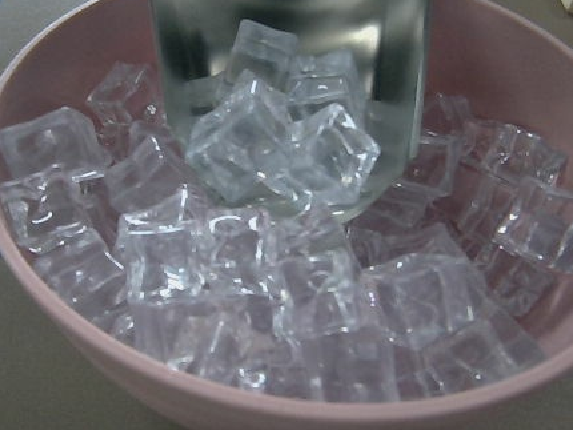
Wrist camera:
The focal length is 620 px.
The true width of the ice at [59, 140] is 18 mm.
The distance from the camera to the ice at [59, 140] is 206 mm.
